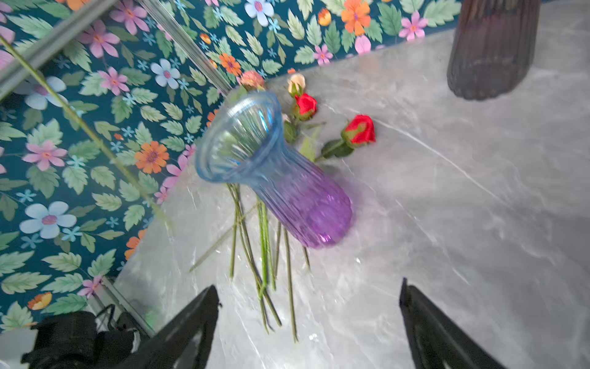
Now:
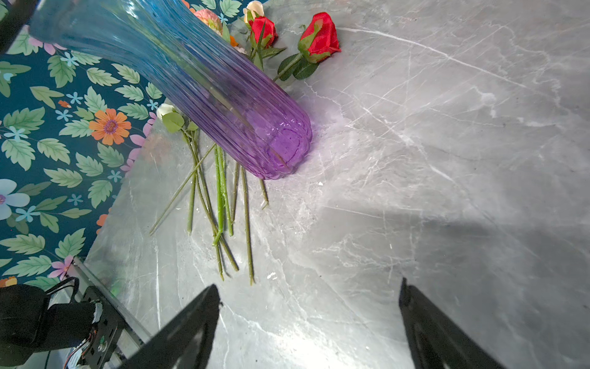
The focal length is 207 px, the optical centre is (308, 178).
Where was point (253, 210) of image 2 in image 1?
[295, 270]
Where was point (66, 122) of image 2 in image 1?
[117, 152]
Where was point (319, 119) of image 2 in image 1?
[356, 200]
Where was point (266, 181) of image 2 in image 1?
[308, 247]
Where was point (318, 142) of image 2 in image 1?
[355, 221]
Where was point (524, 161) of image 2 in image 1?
[524, 282]
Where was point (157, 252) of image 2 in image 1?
[197, 290]
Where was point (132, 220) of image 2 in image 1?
[168, 251]
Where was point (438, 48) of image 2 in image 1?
[459, 165]
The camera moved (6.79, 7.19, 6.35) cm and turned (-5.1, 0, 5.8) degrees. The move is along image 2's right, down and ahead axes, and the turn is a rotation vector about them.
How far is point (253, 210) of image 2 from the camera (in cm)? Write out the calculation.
In image 1: (295, 270)
Lens distortion: small
Corrected for the turn = (295, 270) rotated by (5.1, 0, -5.8) degrees = (304, 250)
Parallax in x = 304 - 253 = 51 px
Pixels from centre = 304 - 308 = -4 px
Depth = (focal length * move right - pixels from centre * move ahead) / parallax = (207 * 6.79 - (-4) * 6.35) / 51 = (1405.53 - (-25.4)) / 51 = 1430.93 / 51 = 28.1 cm
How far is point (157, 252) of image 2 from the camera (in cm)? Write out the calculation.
In image 1: (197, 290)
Lens distortion: small, but non-square pixels can throw off triangulation
Depth by eye ~ 37.3 cm
